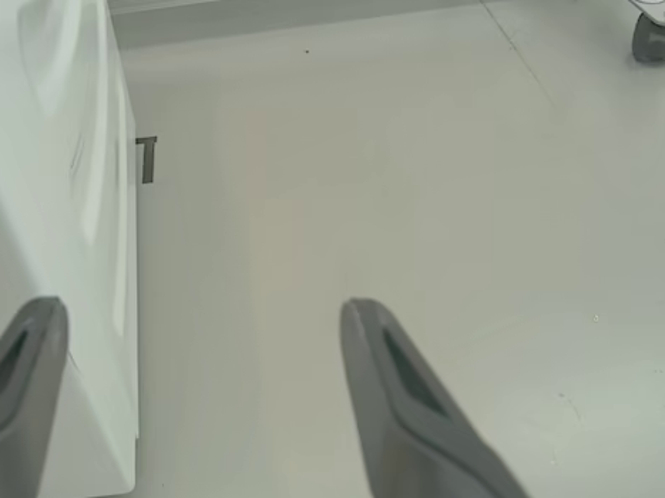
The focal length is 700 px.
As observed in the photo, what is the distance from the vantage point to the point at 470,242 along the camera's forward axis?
631mm

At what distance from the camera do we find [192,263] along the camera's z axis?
23.62 inches

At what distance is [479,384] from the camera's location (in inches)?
20.82

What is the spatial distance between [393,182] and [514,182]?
0.348 ft

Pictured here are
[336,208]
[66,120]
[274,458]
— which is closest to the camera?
[66,120]

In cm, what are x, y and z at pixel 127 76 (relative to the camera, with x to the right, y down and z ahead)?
(-24.2, -20.8, 81.3)

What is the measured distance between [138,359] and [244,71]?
41.4cm

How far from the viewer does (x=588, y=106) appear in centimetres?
77.0

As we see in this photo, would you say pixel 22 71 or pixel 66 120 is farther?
pixel 66 120

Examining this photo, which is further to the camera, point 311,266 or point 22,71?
point 311,266

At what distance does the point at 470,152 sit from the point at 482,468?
656 millimetres

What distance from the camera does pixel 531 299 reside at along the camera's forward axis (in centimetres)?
58.9

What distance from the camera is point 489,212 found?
0.658 m

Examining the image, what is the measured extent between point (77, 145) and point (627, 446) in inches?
15.71

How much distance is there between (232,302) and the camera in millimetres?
571

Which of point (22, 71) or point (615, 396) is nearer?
point (22, 71)

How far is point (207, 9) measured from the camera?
0.930 metres

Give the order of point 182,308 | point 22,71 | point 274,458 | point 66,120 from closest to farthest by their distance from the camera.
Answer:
point 22,71
point 66,120
point 274,458
point 182,308

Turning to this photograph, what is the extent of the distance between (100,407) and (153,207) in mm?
320

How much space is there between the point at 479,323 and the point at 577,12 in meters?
0.506

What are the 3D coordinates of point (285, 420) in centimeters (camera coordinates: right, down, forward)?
(-3.3, 12.1, 49.6)

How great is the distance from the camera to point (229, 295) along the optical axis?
575mm

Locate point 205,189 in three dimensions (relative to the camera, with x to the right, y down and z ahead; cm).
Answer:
(-12.1, -5.7, 67.1)
